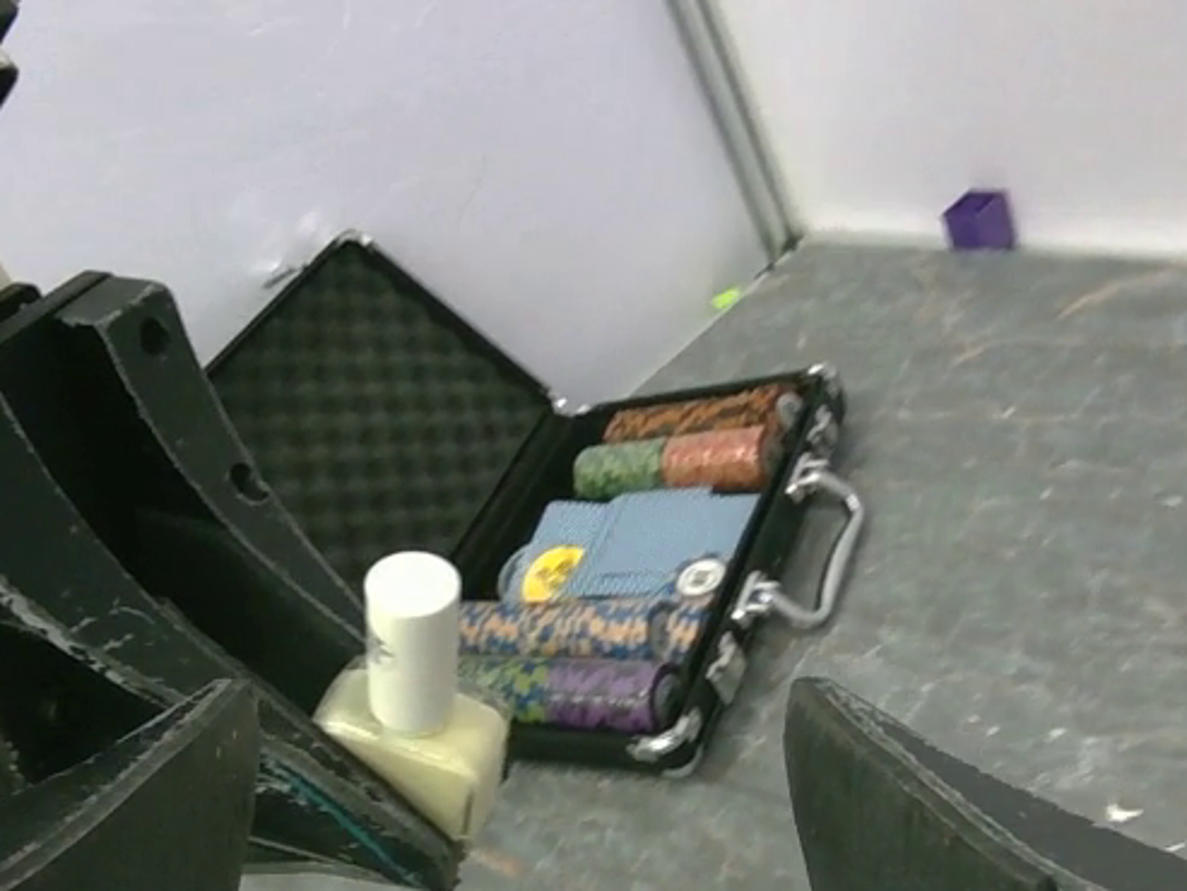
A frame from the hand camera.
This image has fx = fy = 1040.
(1) Bucketing x into two bins where bin 0 is the left half, which does the white cap near (415, 579) fall in, column 0 or column 1?
Solution: column 0
(2) The white cap near (415, 579) would fall on which page of a book spread, right or left, if the image is printed mirrored?
Solution: right
